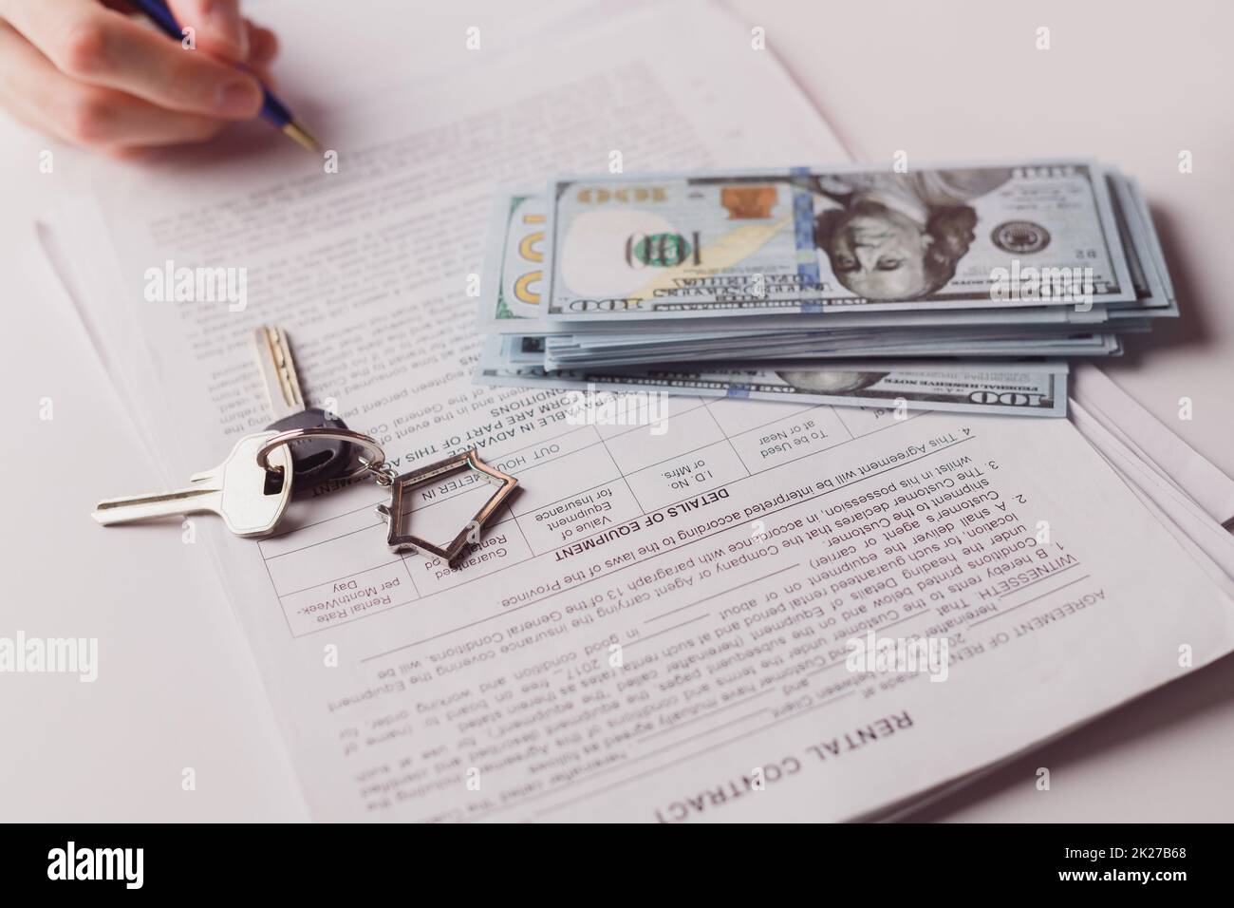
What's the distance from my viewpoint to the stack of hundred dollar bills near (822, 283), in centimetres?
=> Roughly 39.2 cm from the viewpoint.
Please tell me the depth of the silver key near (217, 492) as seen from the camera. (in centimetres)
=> Estimated at 37.0 cm.
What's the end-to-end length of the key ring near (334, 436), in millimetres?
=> About 31 mm, I think.
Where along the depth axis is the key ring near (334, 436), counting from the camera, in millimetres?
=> 366 mm, roughly.
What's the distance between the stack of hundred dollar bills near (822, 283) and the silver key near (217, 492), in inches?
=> About 6.5 in apart.
